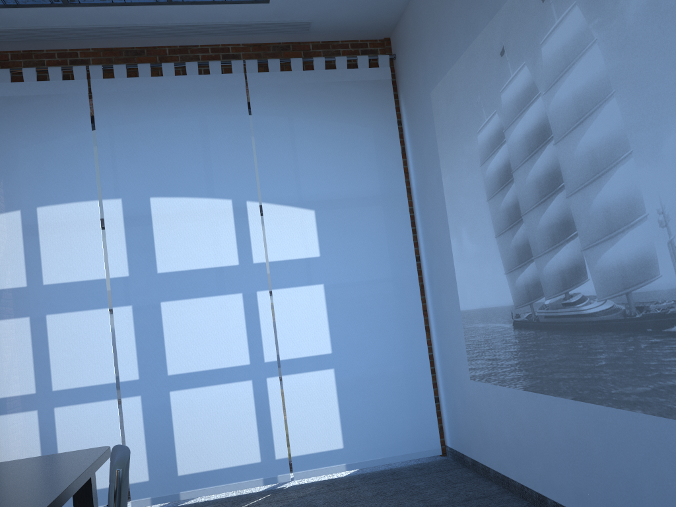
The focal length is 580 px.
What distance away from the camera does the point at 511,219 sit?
3713 mm

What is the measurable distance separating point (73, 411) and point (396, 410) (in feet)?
8.94

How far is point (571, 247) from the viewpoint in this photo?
312 cm

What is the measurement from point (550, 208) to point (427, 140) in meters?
1.94

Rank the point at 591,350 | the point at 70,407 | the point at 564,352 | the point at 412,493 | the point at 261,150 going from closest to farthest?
the point at 591,350 < the point at 564,352 < the point at 412,493 < the point at 70,407 < the point at 261,150

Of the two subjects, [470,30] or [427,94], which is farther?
[427,94]

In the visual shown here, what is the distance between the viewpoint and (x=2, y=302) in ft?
15.6

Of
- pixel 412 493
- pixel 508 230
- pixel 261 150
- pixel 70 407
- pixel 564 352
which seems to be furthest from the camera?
pixel 261 150

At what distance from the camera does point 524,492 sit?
12.9 feet

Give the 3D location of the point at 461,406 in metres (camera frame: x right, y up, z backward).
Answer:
(1.03, -1.08, -4.90)

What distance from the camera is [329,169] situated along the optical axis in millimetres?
5351

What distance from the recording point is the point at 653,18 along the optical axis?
2389mm

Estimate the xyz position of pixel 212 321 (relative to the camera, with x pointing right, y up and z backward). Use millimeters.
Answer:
(-1082, -381, -5031)

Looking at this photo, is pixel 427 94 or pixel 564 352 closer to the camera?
pixel 564 352

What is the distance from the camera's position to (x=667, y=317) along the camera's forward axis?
2488 millimetres

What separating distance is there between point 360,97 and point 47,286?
10.5ft

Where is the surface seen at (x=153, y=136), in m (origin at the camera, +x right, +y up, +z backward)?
(-1.61, 1.22, -5.09)

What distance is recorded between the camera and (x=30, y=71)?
495 centimetres

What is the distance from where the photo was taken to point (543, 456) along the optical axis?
3643 millimetres

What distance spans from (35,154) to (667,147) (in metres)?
4.64

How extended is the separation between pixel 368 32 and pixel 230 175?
1904 millimetres

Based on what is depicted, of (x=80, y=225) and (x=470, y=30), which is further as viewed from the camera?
(x=80, y=225)

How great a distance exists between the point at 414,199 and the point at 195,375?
2.54 m
